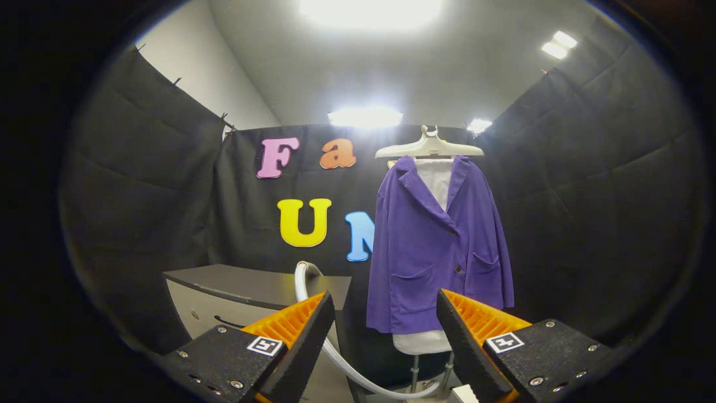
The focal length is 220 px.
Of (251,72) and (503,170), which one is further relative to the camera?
(251,72)

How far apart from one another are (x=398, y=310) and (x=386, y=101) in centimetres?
306.5

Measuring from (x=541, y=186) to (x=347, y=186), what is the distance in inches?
39.82

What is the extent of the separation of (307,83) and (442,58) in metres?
1.683

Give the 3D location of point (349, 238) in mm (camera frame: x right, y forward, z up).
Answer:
(-47, 1077, -212)

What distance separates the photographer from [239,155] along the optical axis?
1.195 meters

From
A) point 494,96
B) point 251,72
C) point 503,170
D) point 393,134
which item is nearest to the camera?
point 503,170

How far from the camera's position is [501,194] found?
1.069 metres

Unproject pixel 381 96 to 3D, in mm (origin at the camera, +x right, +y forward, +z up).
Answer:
(287, 2677, 1689)

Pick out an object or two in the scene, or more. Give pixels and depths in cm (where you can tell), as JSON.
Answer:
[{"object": "white steamer hose", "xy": [350, 365]}, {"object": "purple jacket", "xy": [432, 245], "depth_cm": 53.4}, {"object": "grey cabinet", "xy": [245, 295], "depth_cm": 36.4}, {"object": "pale hanger", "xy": [429, 149]}]

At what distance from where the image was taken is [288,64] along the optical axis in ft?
6.228

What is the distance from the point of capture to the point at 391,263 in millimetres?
533

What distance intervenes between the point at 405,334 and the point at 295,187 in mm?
995

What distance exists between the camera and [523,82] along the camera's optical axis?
1.832 meters

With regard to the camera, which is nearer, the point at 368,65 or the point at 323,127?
the point at 323,127

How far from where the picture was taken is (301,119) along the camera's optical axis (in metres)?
3.163

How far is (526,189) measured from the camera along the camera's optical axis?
33.20 inches

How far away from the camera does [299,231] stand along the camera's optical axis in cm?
109.0
